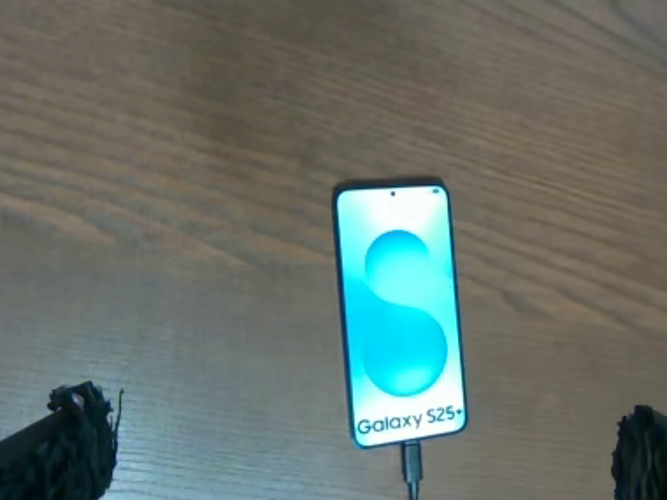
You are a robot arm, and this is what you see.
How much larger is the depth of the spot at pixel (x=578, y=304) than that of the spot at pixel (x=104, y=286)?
Something like 68 millimeters.
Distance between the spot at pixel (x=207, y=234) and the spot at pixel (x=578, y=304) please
The distance is about 255 millimeters.
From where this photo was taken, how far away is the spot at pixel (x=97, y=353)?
The depth is 321 millimeters.
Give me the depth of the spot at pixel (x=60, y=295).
It's about 318 millimeters away.
